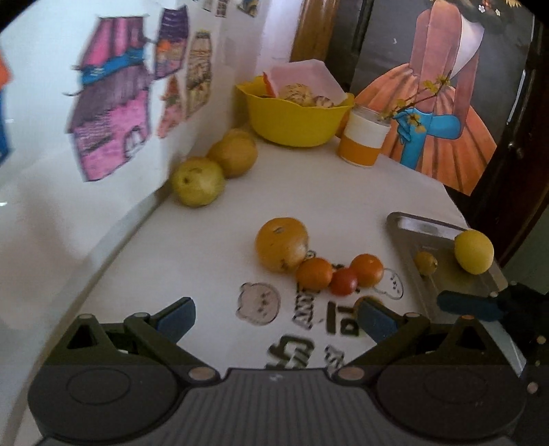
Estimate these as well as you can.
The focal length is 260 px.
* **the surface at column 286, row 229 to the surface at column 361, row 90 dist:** 669 mm
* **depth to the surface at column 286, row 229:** 207 mm
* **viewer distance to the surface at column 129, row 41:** 105 mm
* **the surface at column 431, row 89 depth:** 353 mm
